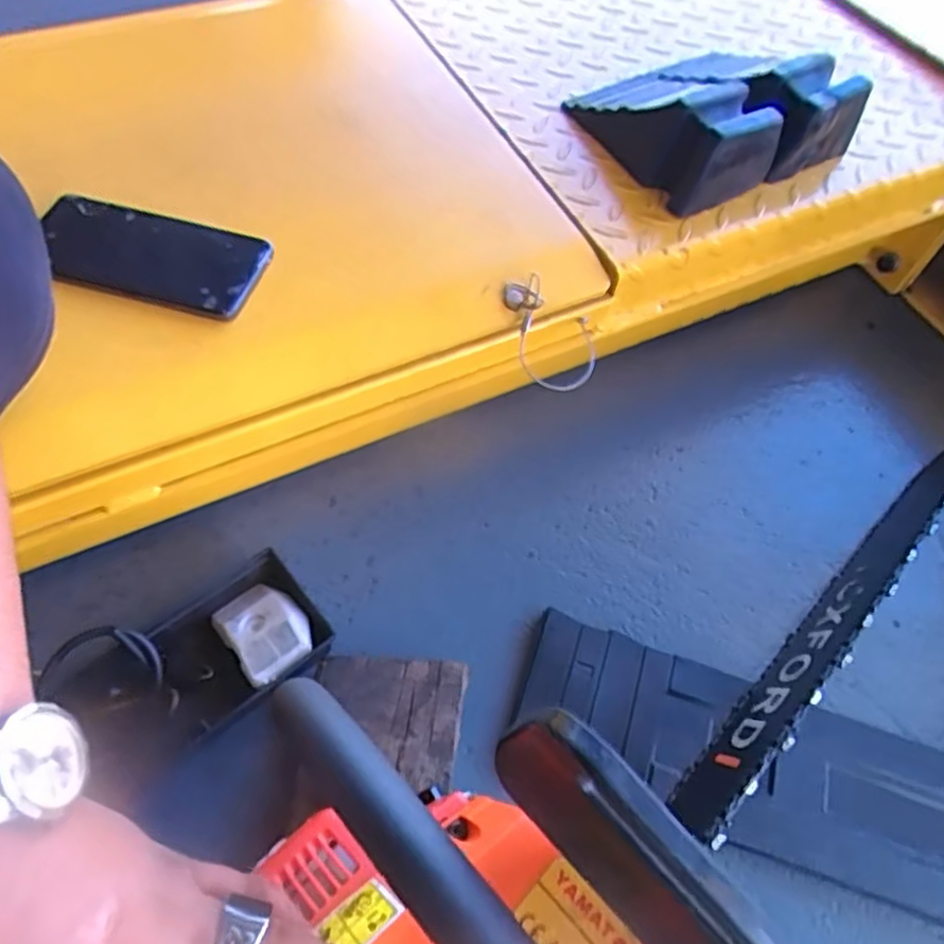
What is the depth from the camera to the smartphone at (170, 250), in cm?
48.5
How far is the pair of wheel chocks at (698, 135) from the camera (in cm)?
57.6
